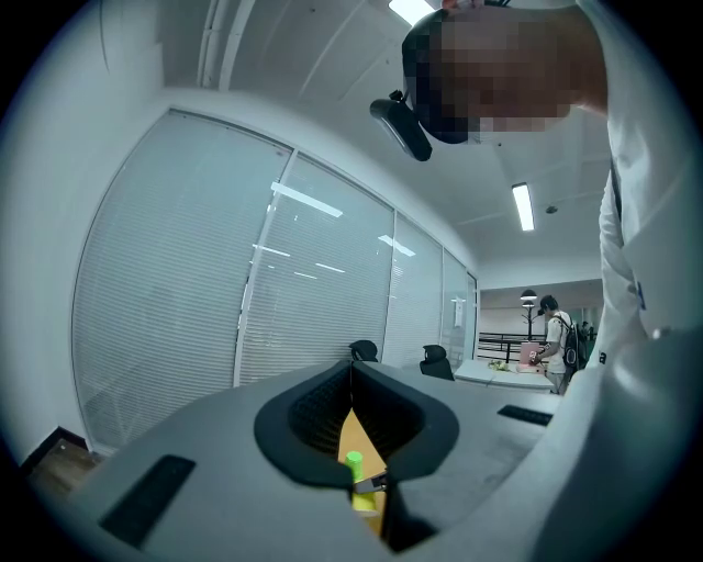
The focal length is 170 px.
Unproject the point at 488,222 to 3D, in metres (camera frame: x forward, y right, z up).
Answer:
(2.702, 2.787, 1.192)

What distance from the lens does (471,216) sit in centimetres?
275.9

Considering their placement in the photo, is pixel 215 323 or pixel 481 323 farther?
pixel 481 323

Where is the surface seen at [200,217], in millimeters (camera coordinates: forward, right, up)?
(685, -815, 343)

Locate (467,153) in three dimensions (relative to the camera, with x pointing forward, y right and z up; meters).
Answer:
(1.676, 1.613, 1.775)

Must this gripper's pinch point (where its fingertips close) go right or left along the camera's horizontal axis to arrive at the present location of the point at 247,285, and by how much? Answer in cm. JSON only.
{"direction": "left", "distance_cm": 57.6}

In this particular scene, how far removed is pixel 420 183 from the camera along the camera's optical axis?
6.718ft

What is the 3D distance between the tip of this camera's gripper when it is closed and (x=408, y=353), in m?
1.716

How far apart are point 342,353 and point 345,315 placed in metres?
0.282

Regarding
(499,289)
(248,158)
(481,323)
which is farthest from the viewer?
(481,323)

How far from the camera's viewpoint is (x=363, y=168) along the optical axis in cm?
141.0

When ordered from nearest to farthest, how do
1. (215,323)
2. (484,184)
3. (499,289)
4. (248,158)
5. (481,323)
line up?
(215,323)
(248,158)
(484,184)
(499,289)
(481,323)

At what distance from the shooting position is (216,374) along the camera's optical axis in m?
0.677

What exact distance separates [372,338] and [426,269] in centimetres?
111.1

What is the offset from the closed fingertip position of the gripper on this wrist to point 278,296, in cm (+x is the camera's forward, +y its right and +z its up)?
(81.5, -43.2, -4.1)

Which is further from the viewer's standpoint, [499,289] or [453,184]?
[499,289]

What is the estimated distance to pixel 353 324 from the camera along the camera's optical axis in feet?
3.968

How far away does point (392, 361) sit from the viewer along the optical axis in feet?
4.670

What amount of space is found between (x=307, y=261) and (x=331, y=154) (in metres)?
0.980

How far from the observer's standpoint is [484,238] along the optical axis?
319.4 cm

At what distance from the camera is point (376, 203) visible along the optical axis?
4.781 ft

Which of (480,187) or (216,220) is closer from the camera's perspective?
(216,220)

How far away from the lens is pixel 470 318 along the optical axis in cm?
290.2

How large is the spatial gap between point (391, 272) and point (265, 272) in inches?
41.44

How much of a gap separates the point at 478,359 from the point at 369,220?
14.716 feet

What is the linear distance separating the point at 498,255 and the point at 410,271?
317.0 cm

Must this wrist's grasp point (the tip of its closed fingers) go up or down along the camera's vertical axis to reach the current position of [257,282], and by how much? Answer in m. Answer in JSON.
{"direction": "up", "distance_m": 0.043}
